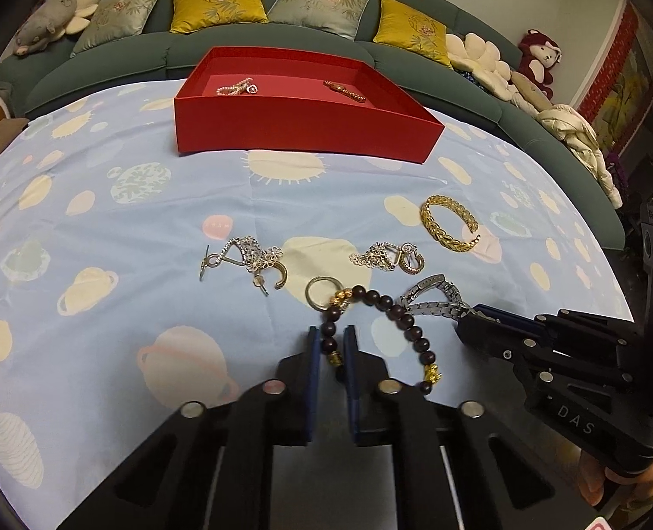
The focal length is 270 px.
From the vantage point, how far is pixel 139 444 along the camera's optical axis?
7.5 cm

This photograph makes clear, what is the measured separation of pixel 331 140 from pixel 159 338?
0.194m

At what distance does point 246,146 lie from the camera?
0.645 ft

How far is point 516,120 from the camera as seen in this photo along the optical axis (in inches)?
34.87

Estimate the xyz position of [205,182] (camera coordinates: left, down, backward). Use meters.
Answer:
(0.086, -0.059, -0.170)

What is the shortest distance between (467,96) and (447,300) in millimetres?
1138

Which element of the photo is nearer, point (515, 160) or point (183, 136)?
point (183, 136)

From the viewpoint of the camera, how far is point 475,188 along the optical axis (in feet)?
0.861

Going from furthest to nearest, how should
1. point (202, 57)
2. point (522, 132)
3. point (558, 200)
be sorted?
point (522, 132) > point (202, 57) > point (558, 200)

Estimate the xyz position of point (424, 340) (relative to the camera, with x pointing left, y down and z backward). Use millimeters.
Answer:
(-53, 41, -135)

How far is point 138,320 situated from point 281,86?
339mm

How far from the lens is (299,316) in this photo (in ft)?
0.433

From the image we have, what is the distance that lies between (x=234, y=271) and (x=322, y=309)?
0.051 metres

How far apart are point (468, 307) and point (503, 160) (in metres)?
0.375

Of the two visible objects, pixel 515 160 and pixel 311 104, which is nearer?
pixel 311 104

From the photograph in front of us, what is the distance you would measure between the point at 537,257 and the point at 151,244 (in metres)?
0.344

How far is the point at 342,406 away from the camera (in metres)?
0.110

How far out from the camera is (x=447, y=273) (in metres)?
0.173

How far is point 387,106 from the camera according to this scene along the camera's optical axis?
302 mm

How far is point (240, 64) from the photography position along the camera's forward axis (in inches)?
11.79

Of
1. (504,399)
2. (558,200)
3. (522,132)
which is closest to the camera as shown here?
(504,399)

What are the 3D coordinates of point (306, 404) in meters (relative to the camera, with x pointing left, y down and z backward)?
(0.006, 0.043, -0.074)

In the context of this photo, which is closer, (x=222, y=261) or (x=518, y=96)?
(x=222, y=261)
